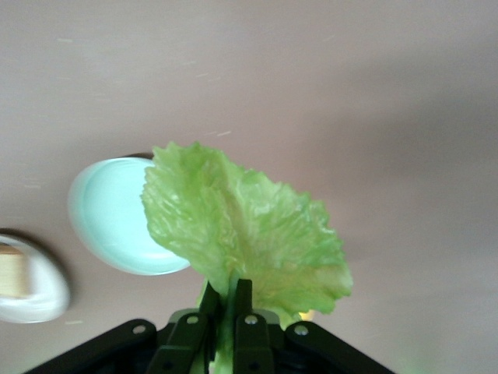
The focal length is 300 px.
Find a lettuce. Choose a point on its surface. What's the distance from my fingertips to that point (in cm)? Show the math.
Where the fingertips would meet: pixel (231, 298), depth: about 16.4 cm
Lettuce: pixel (237, 224), depth: about 15.7 cm
Ahead = object depth - fingertip depth = 15.7 - 16.4 = -0.7 cm
Right of the fingertips: about 0.4 cm
Down from the fingertips: about -4.1 cm
Straight-line distance = sqrt(ahead^2 + right^2 + down^2) = sqrt((-0.7)^2 + 0.4^2 + (-4.1)^2) = 4.2 cm
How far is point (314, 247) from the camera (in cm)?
16.6
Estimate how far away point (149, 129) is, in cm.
40.8
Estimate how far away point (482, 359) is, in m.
0.534
